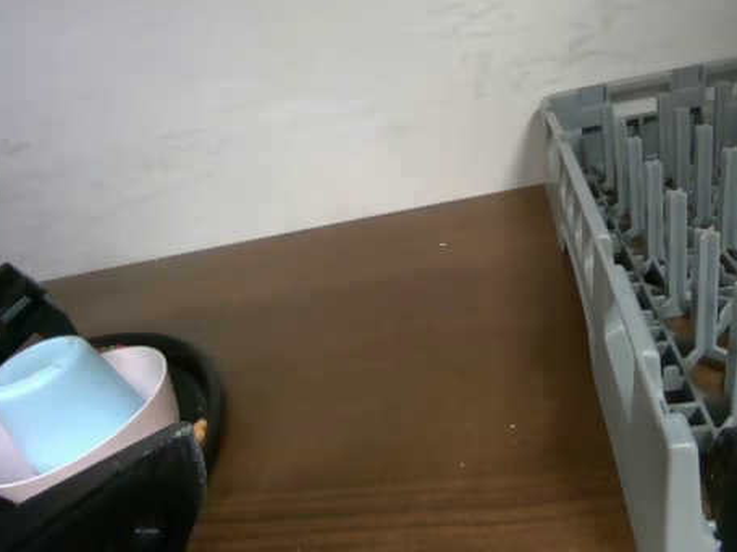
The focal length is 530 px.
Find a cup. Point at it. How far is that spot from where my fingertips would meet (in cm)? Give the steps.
Where the fingertips would meet: pixel (446, 451), depth ≈ 9.5 cm
Cup: pixel (62, 399), depth ≈ 31.2 cm
Forward = object depth - fingertip depth = 31.2 - 9.5 = 21.7 cm
Right of the fingertips ≈ -23.2 cm
Down from the fingertips ≈ 5.0 cm
Total distance = √(forward² + right² + down²) = √(21.7² + (-23.2)² + 5.0²) = 32.2 cm
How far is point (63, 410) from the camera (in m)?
0.312
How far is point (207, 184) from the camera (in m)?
0.623
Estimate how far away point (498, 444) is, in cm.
30.3
